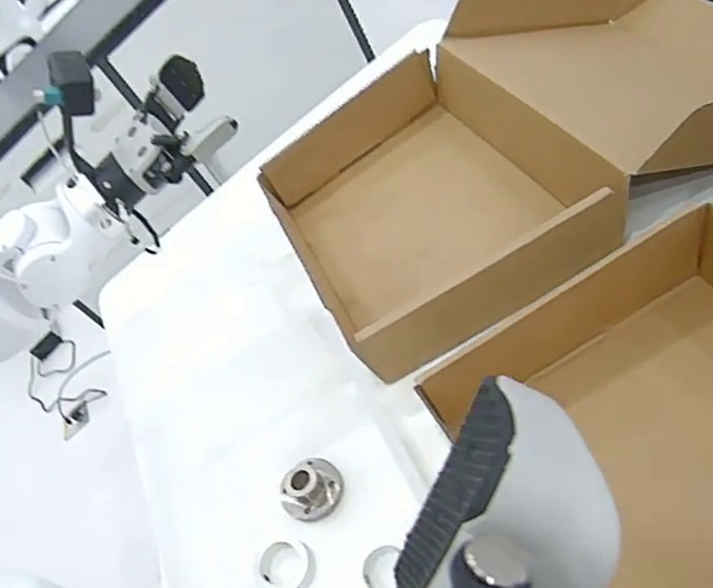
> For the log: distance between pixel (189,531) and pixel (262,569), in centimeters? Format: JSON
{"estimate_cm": 10.0}
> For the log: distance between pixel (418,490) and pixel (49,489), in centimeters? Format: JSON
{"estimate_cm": 188.5}
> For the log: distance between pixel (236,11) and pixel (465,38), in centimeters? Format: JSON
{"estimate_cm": 41.3}
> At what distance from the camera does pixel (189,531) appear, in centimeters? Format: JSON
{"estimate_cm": 50.9}
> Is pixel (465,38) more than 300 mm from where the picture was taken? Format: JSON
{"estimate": true}
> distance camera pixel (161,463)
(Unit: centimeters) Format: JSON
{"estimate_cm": 57.8}
